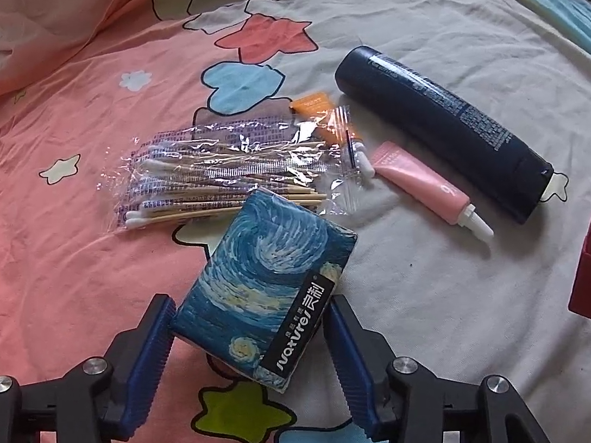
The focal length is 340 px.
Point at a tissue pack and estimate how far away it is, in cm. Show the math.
Pixel: (267, 274)
Edges: (209, 260), (321, 316)
Span in the image = √((321 − 209)² + (316 − 260)²) = 125 px
Real span ≈ 4.3 cm
Distance = focal length × real span ÷ span in the image = 340 × 4.3 ÷ 125 = 11.7 cm
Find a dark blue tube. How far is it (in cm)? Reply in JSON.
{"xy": [441, 127], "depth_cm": 14.2}
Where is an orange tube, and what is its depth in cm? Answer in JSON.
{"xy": [321, 111], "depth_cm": 18.4}
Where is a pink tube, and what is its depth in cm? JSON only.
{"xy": [419, 184], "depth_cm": 14.4}
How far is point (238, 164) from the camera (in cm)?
17.1
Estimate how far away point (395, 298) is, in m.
0.127
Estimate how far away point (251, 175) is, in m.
0.166
